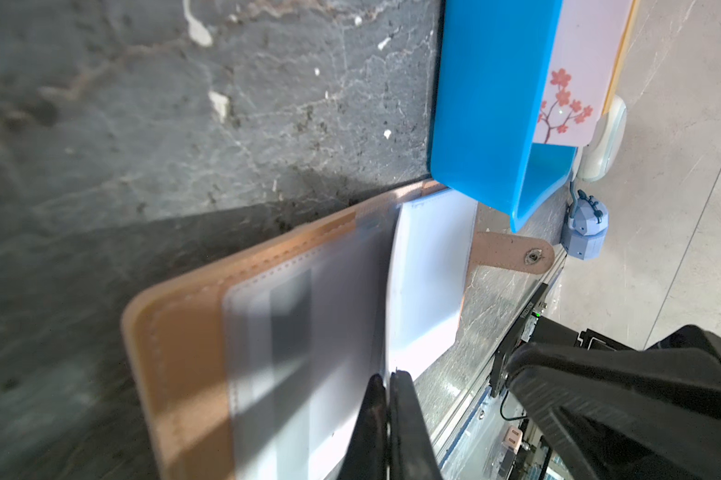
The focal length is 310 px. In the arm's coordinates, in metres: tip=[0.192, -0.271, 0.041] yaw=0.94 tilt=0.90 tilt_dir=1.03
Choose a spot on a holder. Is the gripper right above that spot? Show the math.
Holder: pixel (178, 362)
Going straight down, the gripper lands at: (338, 357)
Gap right in the image ≈ -0.042 m
Gap up in the image ≈ 0.032 m
Image right, in the arm's axes = (cos(yaw), sin(yaw)) = (cos(0.94), sin(0.94)) = (0.590, 0.808)
Image up, in the arm's axes = (-sin(yaw), cos(yaw)) = (-0.808, 0.590)
Move = gap right × image right + gap up × image up = -0.042 × (0.590, 0.808) + 0.032 × (-0.808, 0.590) = (-0.051, -0.015) m
Goal = tip + move = (0.192, -0.271) + (-0.051, -0.015) = (0.141, -0.286) m
Length of the move = √((-0.051)² + (-0.015)²) = 0.053 m
Lined up (within 0.02 m)? 0.053 ≥ 0.02, so no
